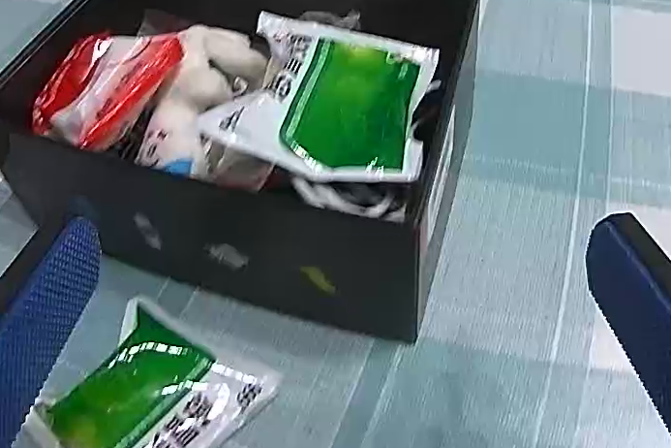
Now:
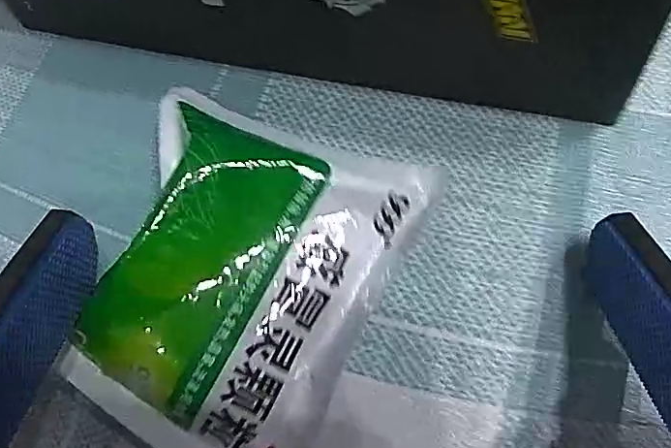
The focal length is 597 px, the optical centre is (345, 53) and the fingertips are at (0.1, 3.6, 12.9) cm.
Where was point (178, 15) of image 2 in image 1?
[136, 246]
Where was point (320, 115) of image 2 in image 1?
[221, 319]
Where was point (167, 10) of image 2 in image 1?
[129, 242]
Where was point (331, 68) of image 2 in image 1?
[229, 292]
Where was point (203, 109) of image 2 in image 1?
[149, 310]
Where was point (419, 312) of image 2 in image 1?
[261, 446]
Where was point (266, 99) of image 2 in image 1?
[190, 305]
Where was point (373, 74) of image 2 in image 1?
[254, 300]
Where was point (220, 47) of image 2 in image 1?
[163, 269]
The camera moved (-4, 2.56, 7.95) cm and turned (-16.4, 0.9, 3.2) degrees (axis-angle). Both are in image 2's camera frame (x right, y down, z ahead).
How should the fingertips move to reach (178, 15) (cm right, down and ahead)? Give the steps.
Match in image 1: (136, 246)
Lens distortion: too large to triangulate
Depth by eye ≈ 14.1 cm
Right of the camera ≈ -4.1 cm
Down from the camera ≈ -0.9 cm
From the fingertips = (right, down, depth) − fingertips = (-4.1, -0.9, 14.1) − (0.1, 3.6, 12.9) = (-4.2, -4.5, 1.2) cm
Between the fingers? no
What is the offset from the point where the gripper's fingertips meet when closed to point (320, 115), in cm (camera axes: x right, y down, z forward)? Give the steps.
Match in image 1: (221, 319)
Lens distortion: too large to triangulate
Depth by eye ≈ 14.4 cm
Right of the camera = (x − centre x) × depth / focal length = (320 − 345) × 14.4 / 597 = -0.6 cm
Down from the camera = (y − centre y) × depth / focal length = (115 − 53) × 14.4 / 597 = 1.5 cm
From the fingertips = (right, down, depth) − fingertips = (-0.6, 1.5, 14.4) − (0.1, 3.6, 12.9) = (-0.7, -2.1, 1.5) cm
Between the fingers? no
